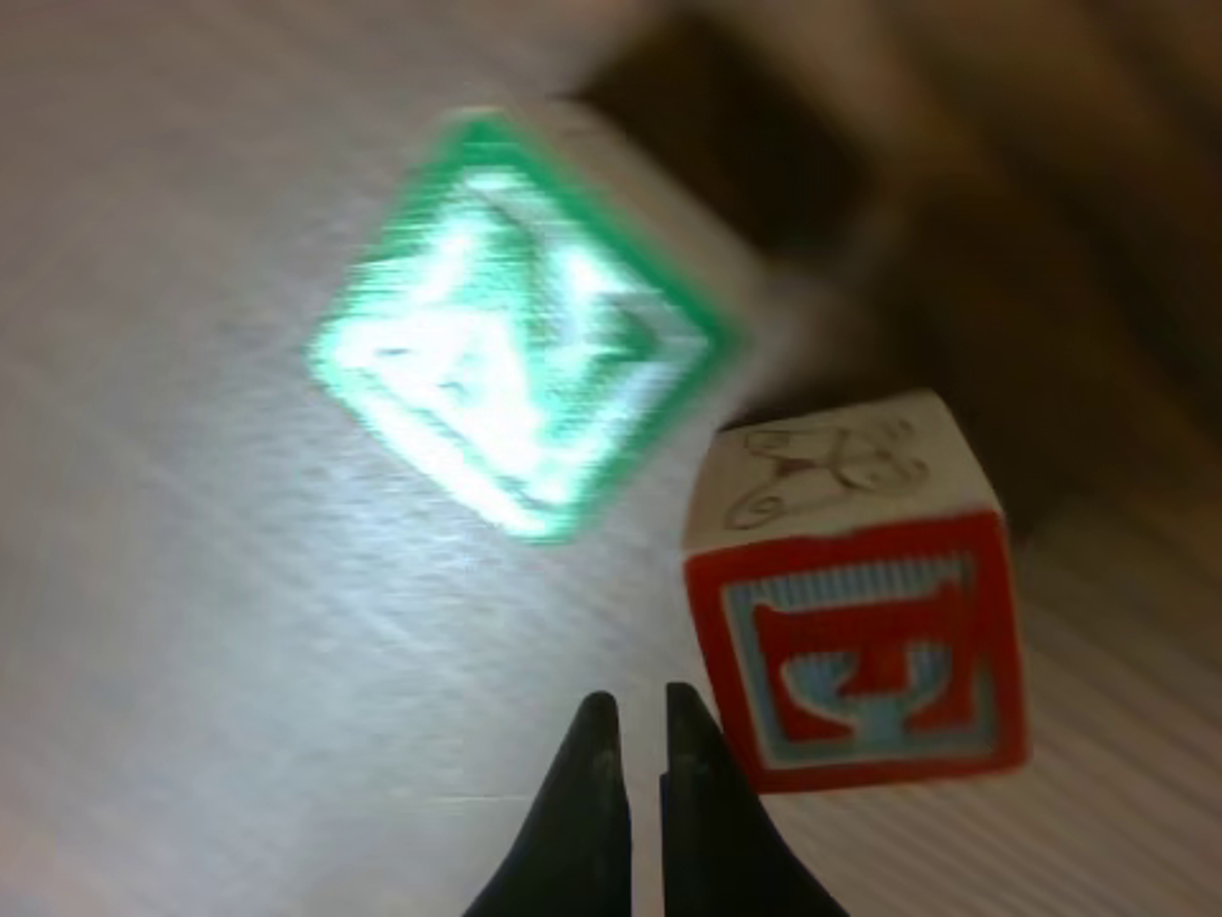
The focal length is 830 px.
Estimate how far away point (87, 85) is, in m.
0.10
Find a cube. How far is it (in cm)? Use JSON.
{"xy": [843, 536], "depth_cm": 7.2}
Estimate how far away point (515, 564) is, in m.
0.12
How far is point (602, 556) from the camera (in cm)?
11.3
